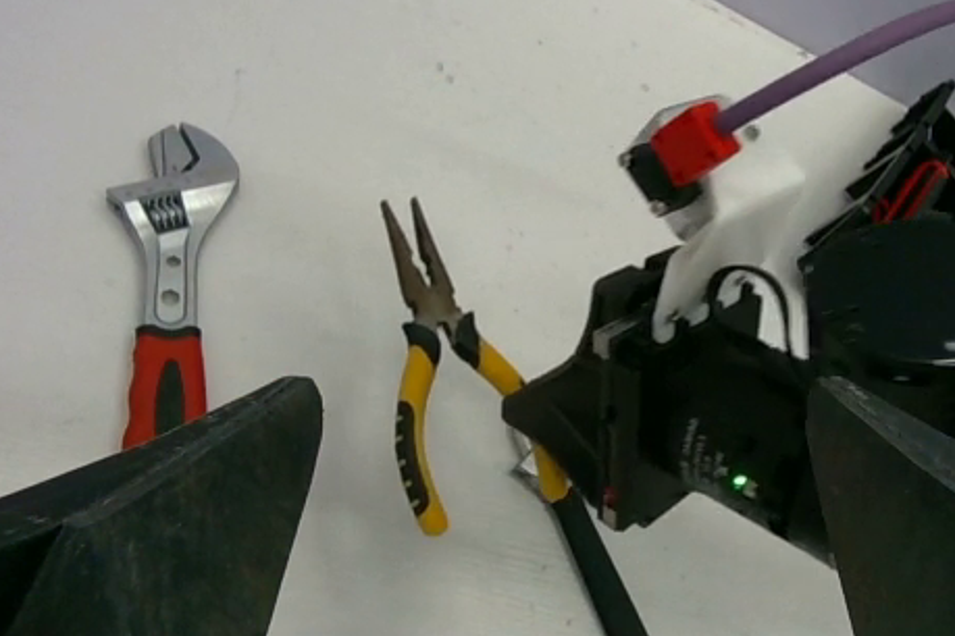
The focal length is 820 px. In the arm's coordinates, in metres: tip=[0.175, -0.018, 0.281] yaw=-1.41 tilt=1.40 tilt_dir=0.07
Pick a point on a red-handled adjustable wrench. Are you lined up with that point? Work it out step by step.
Red-handled adjustable wrench: pixel (169, 210)
Spot straight below the gripper: (288, 608)
Offset right in the image ≈ -0.094 m
Offset up in the image ≈ 0.190 m
Image right, in the arm's axes = (cos(yaw), sin(yaw)) = (cos(-1.41), sin(-1.41)) = (0.160, -0.987)
Image up, in the arm's axes = (-sin(yaw), cos(yaw)) = (0.987, 0.160)
Move = offset right × image right + offset up × image up = -0.094 × (0.160, -0.987) + 0.190 × (0.987, 0.160) = (0.172, 0.123) m
Goal = tip + move = (0.175, -0.018) + (0.172, 0.123) = (0.347, 0.105) m
Distance to move = √(0.172² + 0.123²) = 0.211 m
Lined up (within 0.02 m)? 0.211 ≥ 0.02, so no
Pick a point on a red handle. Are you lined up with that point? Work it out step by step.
Red handle: pixel (165, 398)
Spot straight below the gripper: (288, 608)
Offset right in the image ≈ -0.073 m
Offset up in the image ≈ 0.087 m
Image right, in the arm's axes = (cos(yaw), sin(yaw)) = (cos(-1.41), sin(-1.41)) = (0.160, -0.987)
Image up, in the arm's axes = (-sin(yaw), cos(yaw)) = (0.987, 0.160)
Move = offset right × image right + offset up × image up = -0.073 × (0.160, -0.987) + 0.087 × (0.987, 0.160) = (0.074, 0.086) m
Goal = tip + move = (0.175, -0.018) + (0.074, 0.086) = (0.249, 0.068) m
Distance to move = √(0.074² + 0.086²) = 0.113 m
Lined up (within 0.02 m)? 0.113 ≥ 0.02, so no
